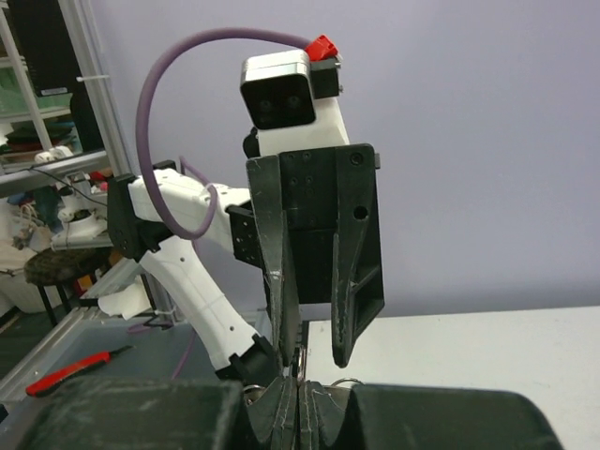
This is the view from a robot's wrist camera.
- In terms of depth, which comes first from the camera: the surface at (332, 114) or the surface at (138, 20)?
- In the comparison between the surface at (332, 114) and the surface at (138, 20), the closer to the camera is the surface at (332, 114).
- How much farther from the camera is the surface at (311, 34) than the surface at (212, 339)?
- The depth offset of the surface at (311, 34) relative to the surface at (212, 339) is 4.5 inches.
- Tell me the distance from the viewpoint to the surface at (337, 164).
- The camera sees the surface at (337, 164) at a depth of 8.2 inches.
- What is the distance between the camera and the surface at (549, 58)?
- The estimated depth of the surface at (549, 58) from the camera is 23.4 inches.
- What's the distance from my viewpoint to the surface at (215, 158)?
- From the viewpoint of this photo, the surface at (215, 158) is 28.3 inches away.
